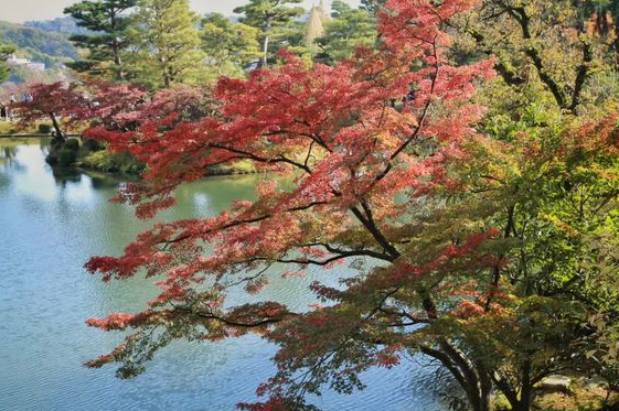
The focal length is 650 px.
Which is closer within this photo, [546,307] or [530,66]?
[546,307]

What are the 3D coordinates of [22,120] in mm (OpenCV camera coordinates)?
(-10979, -3249, 25298)

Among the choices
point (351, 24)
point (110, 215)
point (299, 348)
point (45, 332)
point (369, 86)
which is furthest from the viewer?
point (351, 24)

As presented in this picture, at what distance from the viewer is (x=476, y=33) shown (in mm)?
8841

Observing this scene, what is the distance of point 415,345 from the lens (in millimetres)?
4237

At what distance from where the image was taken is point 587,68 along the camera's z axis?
8.51 meters

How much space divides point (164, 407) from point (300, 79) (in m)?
3.66

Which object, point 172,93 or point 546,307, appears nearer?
point 546,307

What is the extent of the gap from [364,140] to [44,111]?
21.8m

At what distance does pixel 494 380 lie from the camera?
16.1 feet

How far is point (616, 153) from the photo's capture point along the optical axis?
169 inches

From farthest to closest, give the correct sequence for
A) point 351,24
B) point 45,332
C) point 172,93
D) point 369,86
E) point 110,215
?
point 351,24 → point 172,93 → point 110,215 → point 45,332 → point 369,86

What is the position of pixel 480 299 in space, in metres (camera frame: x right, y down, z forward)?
(1.20, 0.66, 4.54)

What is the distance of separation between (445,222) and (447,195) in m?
0.69

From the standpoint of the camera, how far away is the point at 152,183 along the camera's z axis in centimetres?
501

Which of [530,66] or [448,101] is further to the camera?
[530,66]

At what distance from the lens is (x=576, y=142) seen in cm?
428

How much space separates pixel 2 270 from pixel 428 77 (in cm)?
867

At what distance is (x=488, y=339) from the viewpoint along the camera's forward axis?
406cm

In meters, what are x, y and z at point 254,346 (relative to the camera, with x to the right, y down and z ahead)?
(-0.67, 1.72, 7.94)

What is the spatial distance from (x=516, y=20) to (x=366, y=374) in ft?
18.3

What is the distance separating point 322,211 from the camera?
5.58 metres

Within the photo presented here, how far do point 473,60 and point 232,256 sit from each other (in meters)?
13.2
